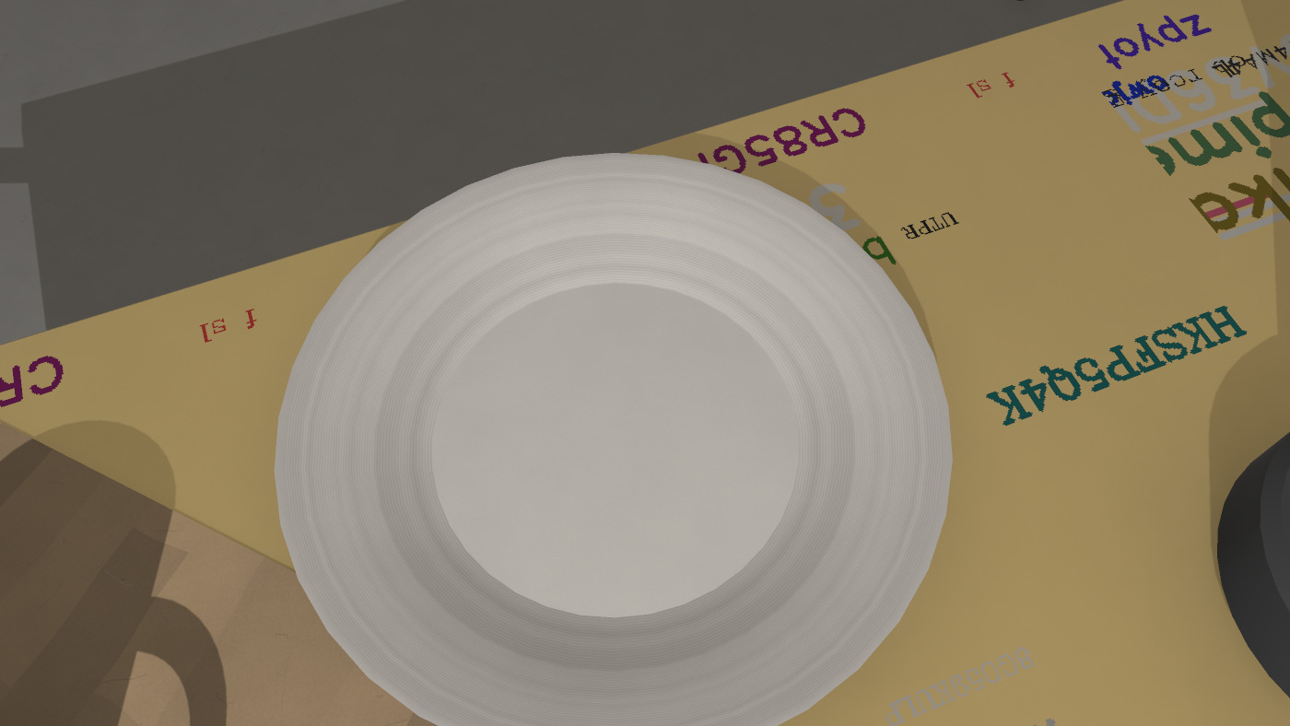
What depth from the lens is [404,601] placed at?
31.5cm

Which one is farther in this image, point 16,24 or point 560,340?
point 16,24

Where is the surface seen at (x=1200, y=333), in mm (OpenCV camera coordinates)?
(203, -11, 375)

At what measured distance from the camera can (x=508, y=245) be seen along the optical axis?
38.2 cm

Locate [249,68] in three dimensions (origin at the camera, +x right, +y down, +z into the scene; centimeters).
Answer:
(-61.9, -46.0, 160.7)

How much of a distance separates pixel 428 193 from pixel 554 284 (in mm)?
1156

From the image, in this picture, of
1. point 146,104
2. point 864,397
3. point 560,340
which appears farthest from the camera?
point 146,104

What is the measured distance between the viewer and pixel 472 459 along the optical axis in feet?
1.15

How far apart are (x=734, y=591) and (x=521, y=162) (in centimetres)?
125.9

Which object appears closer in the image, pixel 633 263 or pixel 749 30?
pixel 633 263

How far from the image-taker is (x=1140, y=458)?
1.153 feet

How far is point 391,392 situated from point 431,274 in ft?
0.15

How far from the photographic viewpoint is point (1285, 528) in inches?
11.90

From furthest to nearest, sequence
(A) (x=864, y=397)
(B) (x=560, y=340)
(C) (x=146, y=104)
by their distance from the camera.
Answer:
(C) (x=146, y=104) > (B) (x=560, y=340) > (A) (x=864, y=397)

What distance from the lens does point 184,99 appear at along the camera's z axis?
1.58 m

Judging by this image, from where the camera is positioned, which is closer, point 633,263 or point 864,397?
point 864,397

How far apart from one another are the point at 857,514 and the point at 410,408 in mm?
155

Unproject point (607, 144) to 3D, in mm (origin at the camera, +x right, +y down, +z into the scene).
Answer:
(-55, -325, 1526)

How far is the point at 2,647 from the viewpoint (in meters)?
0.32

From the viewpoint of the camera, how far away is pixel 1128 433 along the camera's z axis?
1.168ft

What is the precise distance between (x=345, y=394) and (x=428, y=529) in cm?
5.5

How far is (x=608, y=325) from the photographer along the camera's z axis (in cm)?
37.4

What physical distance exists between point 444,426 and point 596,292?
7.5cm
